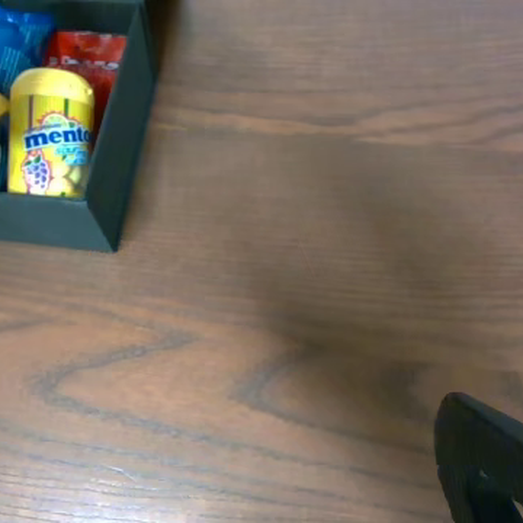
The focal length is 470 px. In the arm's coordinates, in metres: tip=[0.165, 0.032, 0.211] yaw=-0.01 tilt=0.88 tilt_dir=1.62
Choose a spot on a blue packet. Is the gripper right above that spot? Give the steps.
Blue packet: at (16, 29)
Going straight down, the gripper lands at: (225, 468)
Gap right in the image: about -0.155 m
Gap up in the image: about 0.309 m
Image right, in the arm's axes = (cos(yaw), sin(yaw)) = (cos(-0.01), sin(-0.01)) = (1.000, -0.010)
Image up, in the arm's axes = (-sin(yaw), cos(yaw)) = (0.010, 1.000)
Move = gap right * image right + gap up * image up = -0.155 * (1.000, -0.010) + 0.309 * (0.010, 1.000) = (-0.152, 0.311) m
Target = tip + move = (0.165, 0.032) + (-0.152, 0.311) = (0.013, 0.343) m
Distance to move = sqrt((-0.152)^2 + 0.311^2) = 0.346 m
Lined up (within 0.02 m)? 0.346 >= 0.02, so no
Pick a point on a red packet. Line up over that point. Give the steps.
Red packet: at (83, 51)
Going straight down, the gripper lands at: (225, 468)
Gap right in the image: about -0.110 m
Gap up in the image: about 0.311 m
Image right, in the arm's axes = (cos(yaw), sin(yaw)) = (cos(-0.01), sin(-0.01)) = (1.000, -0.010)
Image up, in the arm's axes = (-sin(yaw), cos(yaw)) = (0.010, 1.000)
Move = gap right * image right + gap up * image up = -0.110 * (1.000, -0.010) + 0.311 * (0.010, 1.000) = (-0.107, 0.312) m
Target = tip + move = (0.165, 0.032) + (-0.107, 0.312) = (0.058, 0.344) m
Distance to move = sqrt((-0.107)^2 + 0.312^2) = 0.330 m
Lined up already (within 0.02 m)? 0.330 >= 0.02, so no
